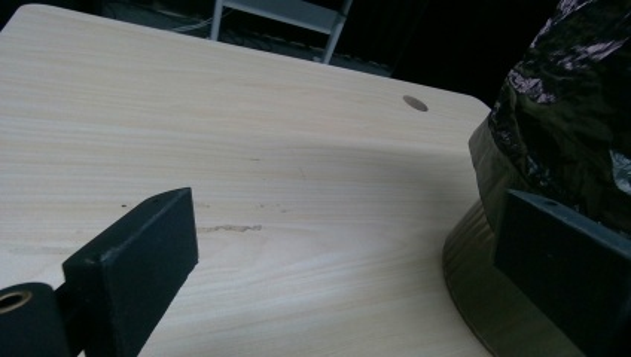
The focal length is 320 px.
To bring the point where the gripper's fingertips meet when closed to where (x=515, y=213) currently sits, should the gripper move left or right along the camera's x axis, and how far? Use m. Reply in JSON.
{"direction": "right", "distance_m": 0.047}

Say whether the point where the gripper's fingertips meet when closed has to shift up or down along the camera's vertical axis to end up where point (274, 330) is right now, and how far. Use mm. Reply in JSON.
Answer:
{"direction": "down", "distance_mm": 89}

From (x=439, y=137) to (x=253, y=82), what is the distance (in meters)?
0.290

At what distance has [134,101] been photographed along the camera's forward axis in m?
0.320

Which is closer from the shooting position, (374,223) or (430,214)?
(374,223)

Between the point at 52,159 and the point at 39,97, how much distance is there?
8.5 cm

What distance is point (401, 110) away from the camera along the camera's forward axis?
52.5 centimetres

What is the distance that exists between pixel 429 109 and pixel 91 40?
0.505m

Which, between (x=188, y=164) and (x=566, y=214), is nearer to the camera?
(x=566, y=214)

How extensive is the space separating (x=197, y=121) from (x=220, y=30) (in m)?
2.112

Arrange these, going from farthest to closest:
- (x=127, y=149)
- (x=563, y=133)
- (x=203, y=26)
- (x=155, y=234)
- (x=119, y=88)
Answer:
(x=203, y=26) → (x=119, y=88) → (x=127, y=149) → (x=563, y=133) → (x=155, y=234)

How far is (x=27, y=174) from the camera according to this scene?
225 millimetres

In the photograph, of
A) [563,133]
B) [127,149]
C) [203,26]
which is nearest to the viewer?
[563,133]

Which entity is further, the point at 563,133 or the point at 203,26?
the point at 203,26

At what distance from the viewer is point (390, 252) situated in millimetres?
289

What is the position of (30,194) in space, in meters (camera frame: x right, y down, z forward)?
(-0.192, 0.010, 0.216)

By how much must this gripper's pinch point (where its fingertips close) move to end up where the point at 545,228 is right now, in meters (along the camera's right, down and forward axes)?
(0.048, 0.005, -0.033)

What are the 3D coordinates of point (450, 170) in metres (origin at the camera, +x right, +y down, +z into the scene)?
(0.182, -0.012, 0.436)

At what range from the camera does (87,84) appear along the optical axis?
0.315 metres

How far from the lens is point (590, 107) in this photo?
17.2cm

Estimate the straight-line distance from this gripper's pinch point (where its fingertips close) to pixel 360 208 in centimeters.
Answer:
20.7

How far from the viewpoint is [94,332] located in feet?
0.182

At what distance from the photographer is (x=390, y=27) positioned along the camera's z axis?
255.9 cm

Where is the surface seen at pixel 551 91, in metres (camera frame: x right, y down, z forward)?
(0.140, -0.052, 0.191)

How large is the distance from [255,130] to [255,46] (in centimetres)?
200.6

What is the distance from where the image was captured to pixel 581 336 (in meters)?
0.070

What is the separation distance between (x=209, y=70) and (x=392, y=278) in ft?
1.084
